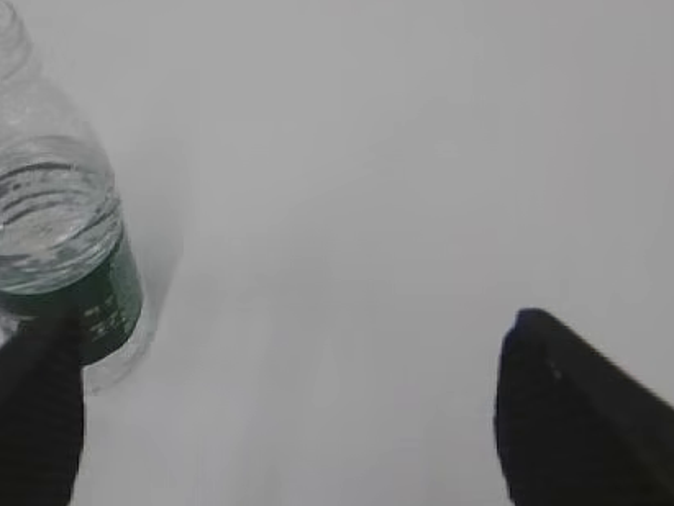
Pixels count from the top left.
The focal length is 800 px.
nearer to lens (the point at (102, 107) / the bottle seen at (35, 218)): The bottle seen at (35, 218).
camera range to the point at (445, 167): 424 mm.
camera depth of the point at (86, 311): 298 mm.
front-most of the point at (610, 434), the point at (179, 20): The point at (610, 434).
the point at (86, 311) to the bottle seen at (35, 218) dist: 48 mm.
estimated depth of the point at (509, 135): 438 mm.
